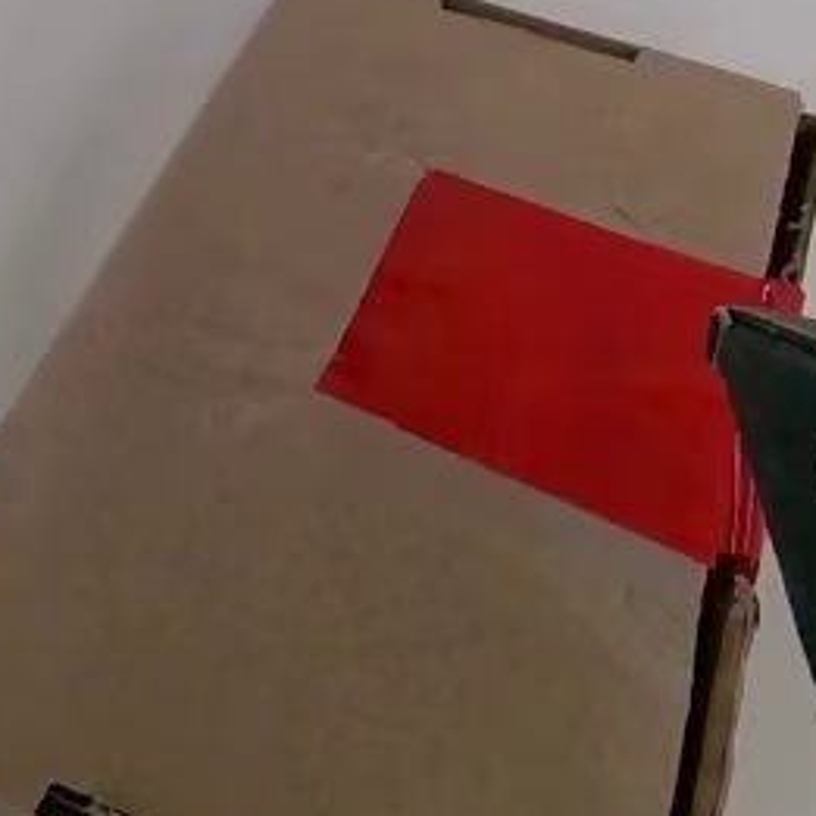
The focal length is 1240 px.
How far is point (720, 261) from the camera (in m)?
0.17
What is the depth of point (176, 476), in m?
0.15
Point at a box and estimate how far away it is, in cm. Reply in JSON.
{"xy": [311, 645], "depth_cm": 13.5}
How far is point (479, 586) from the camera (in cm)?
13.8
